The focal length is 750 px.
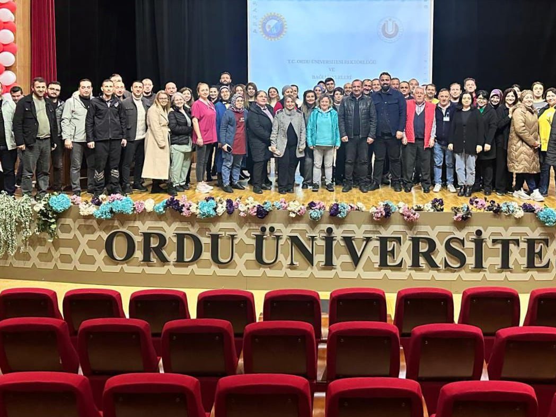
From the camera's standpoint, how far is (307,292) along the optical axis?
4849mm

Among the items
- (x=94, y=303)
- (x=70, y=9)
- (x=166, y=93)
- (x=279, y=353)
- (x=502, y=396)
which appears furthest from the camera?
(x=70, y=9)

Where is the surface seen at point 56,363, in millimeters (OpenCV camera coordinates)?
(-1175, 826, 4066)

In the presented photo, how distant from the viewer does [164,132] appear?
927 cm

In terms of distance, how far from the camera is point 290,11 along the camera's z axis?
45.4ft

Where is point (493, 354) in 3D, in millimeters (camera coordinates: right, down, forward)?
(1117, 756, 3828)

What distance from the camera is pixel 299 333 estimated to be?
381 centimetres

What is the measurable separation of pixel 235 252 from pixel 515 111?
379 centimetres

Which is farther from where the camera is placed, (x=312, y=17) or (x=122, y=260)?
(x=312, y=17)

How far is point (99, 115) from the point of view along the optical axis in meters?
9.03

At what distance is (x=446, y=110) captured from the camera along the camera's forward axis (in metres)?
9.27

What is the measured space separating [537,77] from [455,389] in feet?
40.7

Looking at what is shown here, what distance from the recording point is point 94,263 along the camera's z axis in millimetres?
7846

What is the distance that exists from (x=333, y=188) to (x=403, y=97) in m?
1.48

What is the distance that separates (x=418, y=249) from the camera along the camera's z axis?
7.40 metres

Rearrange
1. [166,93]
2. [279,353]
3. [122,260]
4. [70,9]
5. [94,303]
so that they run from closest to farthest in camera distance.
1. [279,353]
2. [94,303]
3. [122,260]
4. [166,93]
5. [70,9]

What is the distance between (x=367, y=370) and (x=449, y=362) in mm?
426

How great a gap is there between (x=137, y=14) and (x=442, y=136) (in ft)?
25.0

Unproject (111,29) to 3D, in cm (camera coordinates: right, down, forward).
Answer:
(-315, -338, 1443)

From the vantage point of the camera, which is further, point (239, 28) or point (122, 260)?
point (239, 28)

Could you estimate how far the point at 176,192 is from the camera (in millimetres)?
9563

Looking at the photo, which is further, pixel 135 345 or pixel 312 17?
pixel 312 17

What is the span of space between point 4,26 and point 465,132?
711 centimetres
